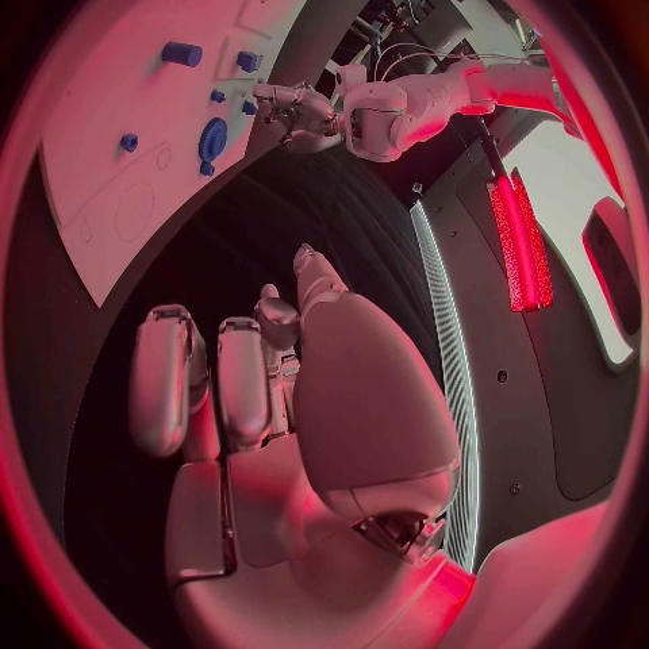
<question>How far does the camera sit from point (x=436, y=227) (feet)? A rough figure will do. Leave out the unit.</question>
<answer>7</answer>
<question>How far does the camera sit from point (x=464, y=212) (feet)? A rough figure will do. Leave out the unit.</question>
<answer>6</answer>
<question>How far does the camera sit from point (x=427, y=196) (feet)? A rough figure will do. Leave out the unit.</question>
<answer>8</answer>
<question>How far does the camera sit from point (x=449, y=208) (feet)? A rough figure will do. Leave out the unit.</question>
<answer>6</answer>
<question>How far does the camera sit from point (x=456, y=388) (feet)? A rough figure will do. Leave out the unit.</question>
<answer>4</answer>
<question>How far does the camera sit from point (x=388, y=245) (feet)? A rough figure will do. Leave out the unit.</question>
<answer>5</answer>
